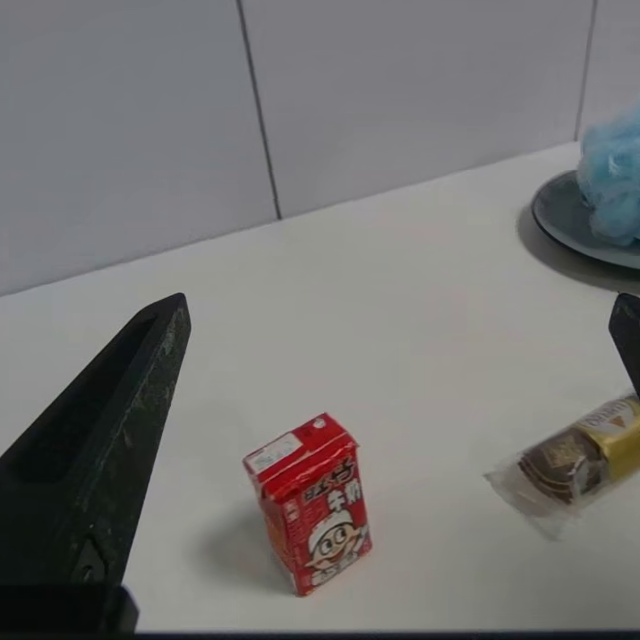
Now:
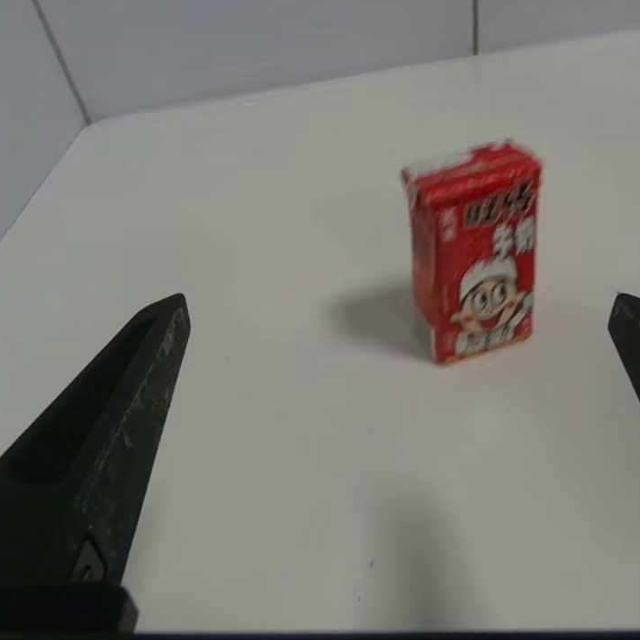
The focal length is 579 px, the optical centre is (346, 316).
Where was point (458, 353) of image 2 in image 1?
[316, 584]
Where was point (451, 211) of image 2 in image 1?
[292, 501]
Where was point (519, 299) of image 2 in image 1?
[357, 532]
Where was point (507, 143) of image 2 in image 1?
[325, 418]
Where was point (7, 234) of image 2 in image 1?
out of view
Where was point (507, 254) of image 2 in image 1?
[341, 508]
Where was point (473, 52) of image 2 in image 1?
[277, 217]
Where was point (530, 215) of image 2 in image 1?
[354, 477]
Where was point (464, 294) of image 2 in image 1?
[312, 547]
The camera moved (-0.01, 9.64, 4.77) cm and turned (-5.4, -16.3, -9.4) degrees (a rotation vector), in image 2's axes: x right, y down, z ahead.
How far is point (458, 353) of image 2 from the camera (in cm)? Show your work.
Match in image 1: (316, 584)
Lens distortion: small
With the camera's turn undone = (316, 584) rotated by (5.4, 16.3, 9.4) degrees = (442, 529)
Disparity in y = 529 - 353 = 176 px
Pixels from centre = 529 - 316 = 213 px
Depth = (focal length * move down - pixels from centre * move ahead) / disparity = (579 * 9.64 - 213 * 4.77) / 176 = (5581.56 - 1016.01) / 176 = 4565.55 / 176 = 25.9 cm
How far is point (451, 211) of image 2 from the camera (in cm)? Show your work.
Match in image 1: (292, 501)
Lens distortion: small
With the camera's turn undone = (292, 501) rotated by (5.4, 16.3, 9.4) degrees = (432, 446)
Disparity in y = 446 - 211 = 235 px
Pixels from centre = 446 - 316 = 130 px
Depth = (focal length * move down - pixels from centre * move ahead) / disparity = (579 * 9.64 - 130 * 4.77) / 235 = (5581.56 - 620.1) / 235 = 4961.46 / 235 = 21.1 cm
